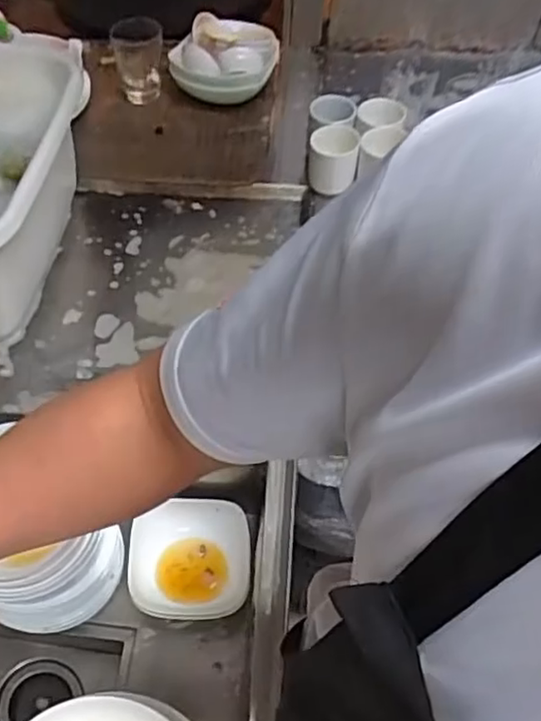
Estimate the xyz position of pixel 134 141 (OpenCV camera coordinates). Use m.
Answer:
(-0.219, -0.340, 1.105)

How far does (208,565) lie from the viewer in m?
0.829

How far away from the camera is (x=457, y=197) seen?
0.794 ft

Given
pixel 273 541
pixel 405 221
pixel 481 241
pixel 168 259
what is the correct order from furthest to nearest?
pixel 168 259 → pixel 273 541 → pixel 405 221 → pixel 481 241

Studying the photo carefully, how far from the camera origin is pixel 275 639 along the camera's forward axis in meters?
0.608

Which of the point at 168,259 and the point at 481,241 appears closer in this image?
the point at 481,241

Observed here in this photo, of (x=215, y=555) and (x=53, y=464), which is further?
(x=215, y=555)

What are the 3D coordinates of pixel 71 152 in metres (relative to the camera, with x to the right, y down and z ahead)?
(-0.262, -0.266, 0.897)

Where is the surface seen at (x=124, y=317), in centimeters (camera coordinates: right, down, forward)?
(-18.8, -5.3, 85.5)

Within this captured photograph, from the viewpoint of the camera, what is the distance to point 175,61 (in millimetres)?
1088

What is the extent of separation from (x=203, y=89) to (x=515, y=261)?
96.9 centimetres

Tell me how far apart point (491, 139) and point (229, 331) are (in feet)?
0.514

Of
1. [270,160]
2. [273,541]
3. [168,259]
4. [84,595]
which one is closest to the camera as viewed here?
[273,541]

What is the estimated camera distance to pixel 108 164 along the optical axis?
1.094 meters

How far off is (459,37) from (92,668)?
3.813 feet

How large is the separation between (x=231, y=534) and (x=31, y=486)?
47.4 cm

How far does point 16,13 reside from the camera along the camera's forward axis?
4.651 ft

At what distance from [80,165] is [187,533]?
59.7 centimetres

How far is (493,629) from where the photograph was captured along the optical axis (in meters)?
0.209

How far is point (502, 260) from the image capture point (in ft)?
0.736

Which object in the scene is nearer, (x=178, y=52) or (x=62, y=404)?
(x=62, y=404)

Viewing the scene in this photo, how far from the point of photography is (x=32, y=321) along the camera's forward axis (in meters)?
0.846

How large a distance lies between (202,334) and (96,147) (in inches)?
32.16
